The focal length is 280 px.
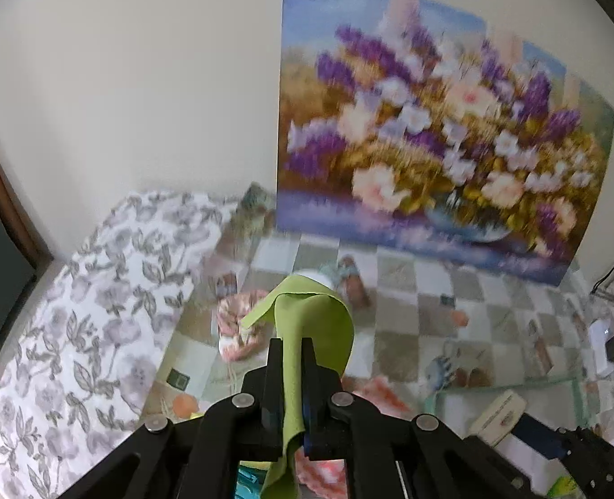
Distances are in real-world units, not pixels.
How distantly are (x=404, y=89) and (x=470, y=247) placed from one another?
0.264 meters

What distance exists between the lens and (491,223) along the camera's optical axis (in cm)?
36.9

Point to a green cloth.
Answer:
(310, 326)

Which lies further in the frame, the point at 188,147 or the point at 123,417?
the point at 188,147

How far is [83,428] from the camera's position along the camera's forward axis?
0.199 meters

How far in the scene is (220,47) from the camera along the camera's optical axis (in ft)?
1.107

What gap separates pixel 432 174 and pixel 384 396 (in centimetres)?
29.5

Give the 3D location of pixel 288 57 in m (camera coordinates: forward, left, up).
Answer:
(0.302, 0.019, 0.256)

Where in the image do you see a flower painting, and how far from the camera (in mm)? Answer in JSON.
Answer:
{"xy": [436, 146], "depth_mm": 333}

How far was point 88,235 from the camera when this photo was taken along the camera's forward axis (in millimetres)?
731

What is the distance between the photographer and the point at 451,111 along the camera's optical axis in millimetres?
302

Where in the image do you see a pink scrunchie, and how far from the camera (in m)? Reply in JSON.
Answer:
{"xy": [233, 326], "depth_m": 0.299}

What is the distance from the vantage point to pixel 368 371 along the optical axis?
11.48 inches

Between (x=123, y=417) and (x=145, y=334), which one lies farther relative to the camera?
(x=145, y=334)

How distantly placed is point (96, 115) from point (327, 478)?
748mm

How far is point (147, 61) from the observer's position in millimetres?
353

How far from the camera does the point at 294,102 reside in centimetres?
33.6

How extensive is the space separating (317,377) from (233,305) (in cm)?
25.4

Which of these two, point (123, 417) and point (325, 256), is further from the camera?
point (325, 256)

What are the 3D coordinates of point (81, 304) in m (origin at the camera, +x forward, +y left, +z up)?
(0.326, 0.358, -0.079)
